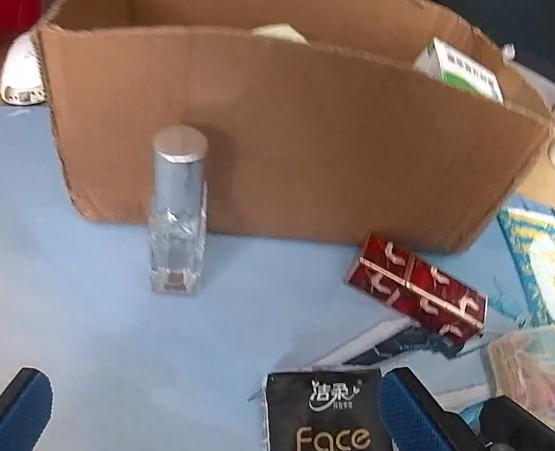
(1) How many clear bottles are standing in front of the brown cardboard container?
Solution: There is one clear bottle standing in front of the brown cardboard container.
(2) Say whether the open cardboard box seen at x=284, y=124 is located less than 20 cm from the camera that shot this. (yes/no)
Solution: yes
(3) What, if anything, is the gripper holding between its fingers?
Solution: The gripper is not holding anything between its fingers.
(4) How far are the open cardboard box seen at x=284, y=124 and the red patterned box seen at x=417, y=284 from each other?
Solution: 9.7 cm
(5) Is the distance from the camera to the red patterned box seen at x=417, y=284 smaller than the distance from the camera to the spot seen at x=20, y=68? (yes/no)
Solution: yes
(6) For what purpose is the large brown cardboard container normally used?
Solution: Storing or carrying items
